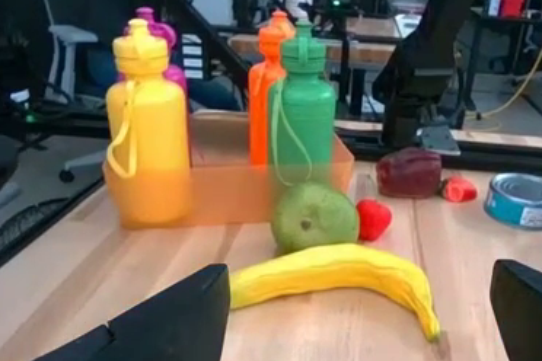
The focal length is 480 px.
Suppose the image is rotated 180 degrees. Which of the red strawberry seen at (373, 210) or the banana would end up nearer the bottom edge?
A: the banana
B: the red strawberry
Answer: B: the red strawberry
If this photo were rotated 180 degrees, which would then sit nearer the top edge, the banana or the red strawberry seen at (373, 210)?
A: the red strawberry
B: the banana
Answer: B: the banana
